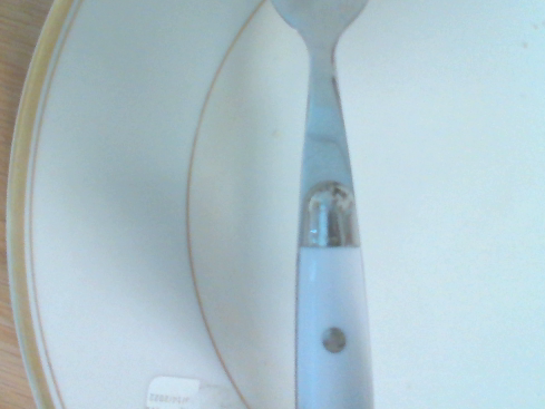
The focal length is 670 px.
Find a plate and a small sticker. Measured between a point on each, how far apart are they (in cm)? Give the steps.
Plate: pixel (107, 158), depth ~ 17.8 cm
Small sticker: pixel (174, 396), depth ~ 18.6 cm
Gap in the image plane ~ 6.7 cm
Depth gap = 18.6 - 17.8 = 0.8 cm
Straight-line distance = sqrt(gap in the image plane**2 + depth gap**2) = sqrt(6.7**2 + 0.8**2) = 6.7 cm
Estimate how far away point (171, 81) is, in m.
0.180
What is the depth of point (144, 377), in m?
0.183
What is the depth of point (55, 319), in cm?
17.8
